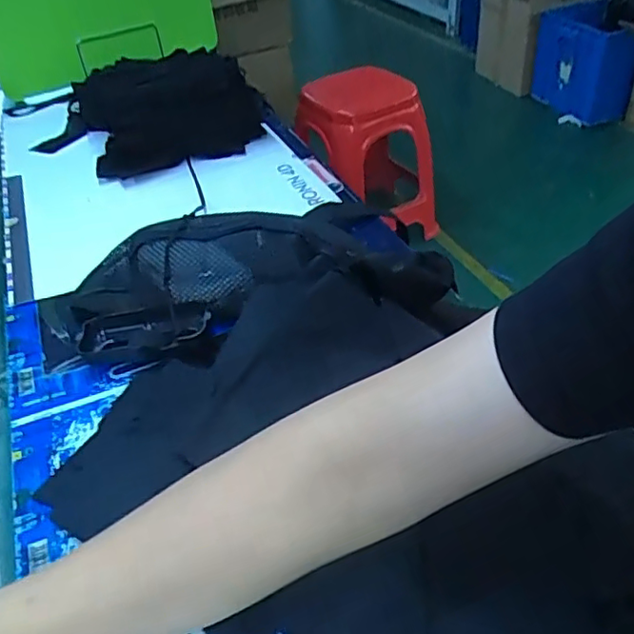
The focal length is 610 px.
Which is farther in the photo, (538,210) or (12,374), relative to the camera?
(538,210)

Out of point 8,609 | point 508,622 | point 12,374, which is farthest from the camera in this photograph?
point 12,374

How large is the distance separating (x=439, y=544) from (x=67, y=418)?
0.979 feet

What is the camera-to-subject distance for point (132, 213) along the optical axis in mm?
785

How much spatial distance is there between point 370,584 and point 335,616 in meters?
0.025

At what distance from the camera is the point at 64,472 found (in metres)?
0.424

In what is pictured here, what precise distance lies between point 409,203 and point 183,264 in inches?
50.42

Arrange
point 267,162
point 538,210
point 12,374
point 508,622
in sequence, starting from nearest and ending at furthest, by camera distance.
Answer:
point 508,622 < point 12,374 < point 267,162 < point 538,210

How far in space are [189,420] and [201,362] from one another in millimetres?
108

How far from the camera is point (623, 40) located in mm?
1783

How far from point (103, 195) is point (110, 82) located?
0.528 ft

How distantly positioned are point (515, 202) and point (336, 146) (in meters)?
0.792

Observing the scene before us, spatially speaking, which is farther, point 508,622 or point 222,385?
point 222,385

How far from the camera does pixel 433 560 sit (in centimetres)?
33.9

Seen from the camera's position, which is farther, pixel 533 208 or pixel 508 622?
pixel 533 208

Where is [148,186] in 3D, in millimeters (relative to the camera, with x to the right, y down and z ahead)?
(-208, -161, 747)

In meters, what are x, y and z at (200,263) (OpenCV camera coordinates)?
(-0.101, -0.047, 0.526)

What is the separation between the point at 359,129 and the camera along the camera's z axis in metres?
1.504

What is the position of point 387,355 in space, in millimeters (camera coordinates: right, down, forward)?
(50, 27, 432)

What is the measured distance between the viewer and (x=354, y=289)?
450 mm

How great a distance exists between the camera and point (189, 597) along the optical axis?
29.1 cm

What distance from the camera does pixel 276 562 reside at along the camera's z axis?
11.65 inches

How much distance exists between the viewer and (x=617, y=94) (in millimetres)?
1865
